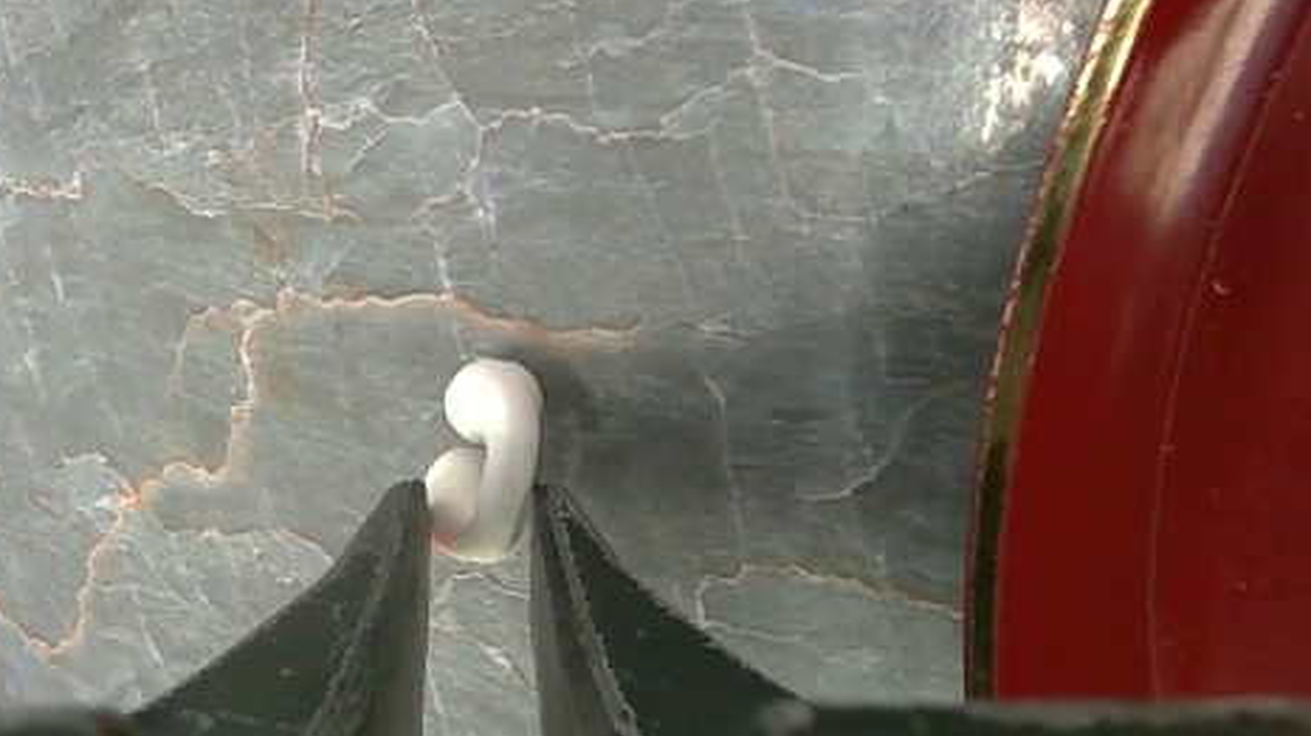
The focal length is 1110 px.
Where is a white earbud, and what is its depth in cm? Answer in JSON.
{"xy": [480, 492], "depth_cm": 15.1}
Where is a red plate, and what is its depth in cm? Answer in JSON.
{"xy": [1188, 514], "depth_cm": 10.2}
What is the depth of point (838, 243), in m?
0.121
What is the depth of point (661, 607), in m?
0.099
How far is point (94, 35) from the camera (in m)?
0.194
